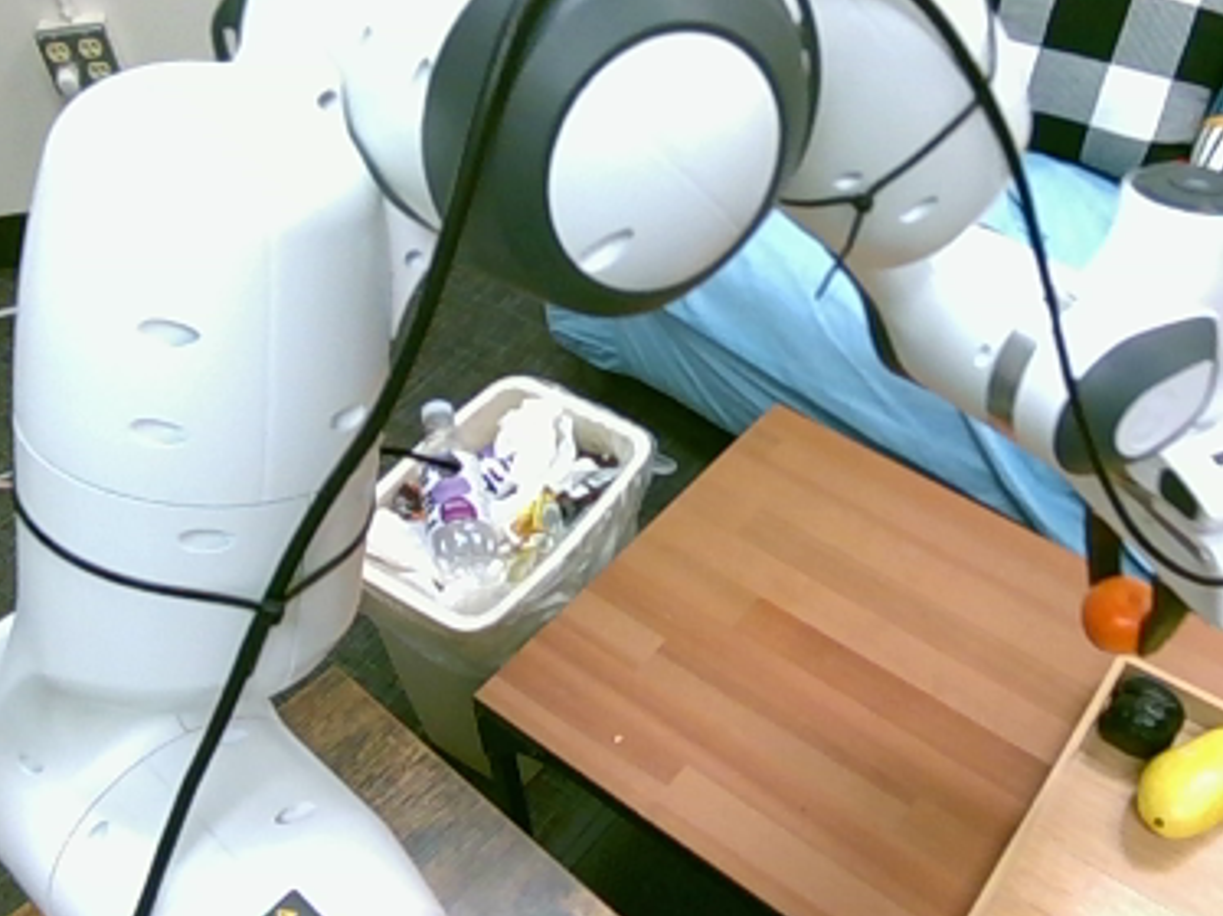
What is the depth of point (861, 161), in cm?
46.3
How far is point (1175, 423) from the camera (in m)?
0.670
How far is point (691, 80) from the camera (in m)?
0.335
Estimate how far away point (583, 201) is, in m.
0.341
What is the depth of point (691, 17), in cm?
33.4
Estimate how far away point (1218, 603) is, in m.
0.752
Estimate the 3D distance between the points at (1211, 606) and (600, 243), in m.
0.549
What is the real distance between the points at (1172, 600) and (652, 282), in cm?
57.0
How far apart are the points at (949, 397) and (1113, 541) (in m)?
0.223
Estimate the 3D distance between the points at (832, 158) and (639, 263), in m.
0.135
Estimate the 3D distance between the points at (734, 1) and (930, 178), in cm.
15.1
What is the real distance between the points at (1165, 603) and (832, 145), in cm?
49.2
